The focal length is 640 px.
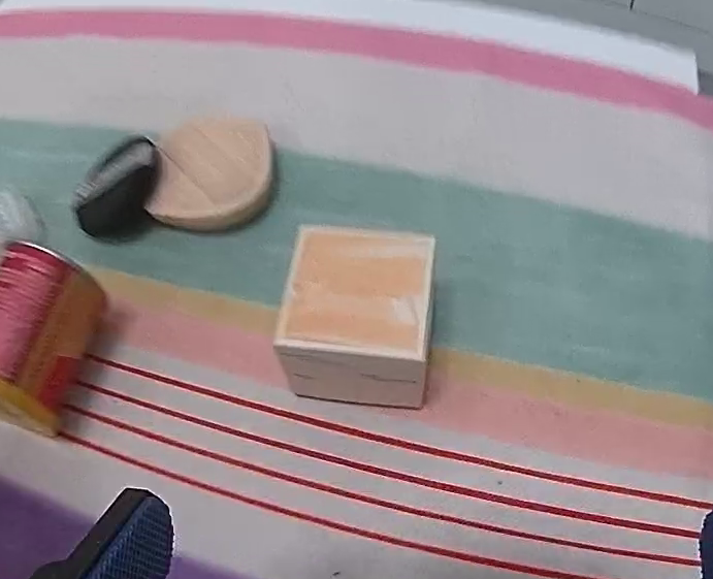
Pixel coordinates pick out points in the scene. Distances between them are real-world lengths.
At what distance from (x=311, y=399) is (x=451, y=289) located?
0.075m

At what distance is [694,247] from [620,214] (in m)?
0.039

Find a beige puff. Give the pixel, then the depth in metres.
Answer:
[219, 172], 0.288 metres

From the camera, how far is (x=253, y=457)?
23.6 cm

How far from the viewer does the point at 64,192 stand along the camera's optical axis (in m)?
0.316

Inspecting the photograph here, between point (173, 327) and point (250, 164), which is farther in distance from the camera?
point (250, 164)

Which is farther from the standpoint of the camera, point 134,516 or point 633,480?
point 633,480

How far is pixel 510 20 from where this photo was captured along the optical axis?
36.1cm

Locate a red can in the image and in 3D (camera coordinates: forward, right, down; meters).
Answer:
[28,338], at (0.217, -0.124, 0.017)

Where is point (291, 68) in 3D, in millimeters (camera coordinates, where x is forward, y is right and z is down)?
(349, -39, -126)

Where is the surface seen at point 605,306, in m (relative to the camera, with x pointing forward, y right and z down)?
(0.257, 0.106, 0.007)

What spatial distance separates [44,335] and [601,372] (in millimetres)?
219

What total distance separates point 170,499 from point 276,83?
0.745 feet

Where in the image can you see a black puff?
(116, 198)

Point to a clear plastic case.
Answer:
(2, 214)

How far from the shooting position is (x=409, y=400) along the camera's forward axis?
232 mm

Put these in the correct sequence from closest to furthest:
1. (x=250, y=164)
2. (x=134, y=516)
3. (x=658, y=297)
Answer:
(x=134, y=516) < (x=658, y=297) < (x=250, y=164)

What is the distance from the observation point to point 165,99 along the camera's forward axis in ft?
1.130

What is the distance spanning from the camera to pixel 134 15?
0.397m

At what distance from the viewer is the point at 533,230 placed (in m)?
0.279

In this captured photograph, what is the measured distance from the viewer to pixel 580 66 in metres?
0.336
